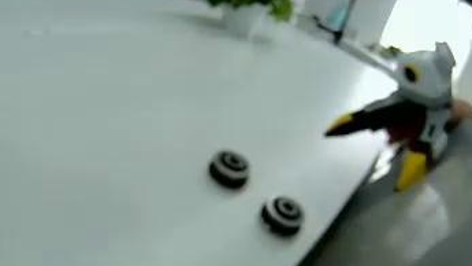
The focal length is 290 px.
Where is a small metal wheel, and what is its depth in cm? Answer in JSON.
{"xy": [230, 170], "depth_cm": 27.7}
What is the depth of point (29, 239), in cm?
17.7
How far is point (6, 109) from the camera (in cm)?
28.0
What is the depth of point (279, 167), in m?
0.33
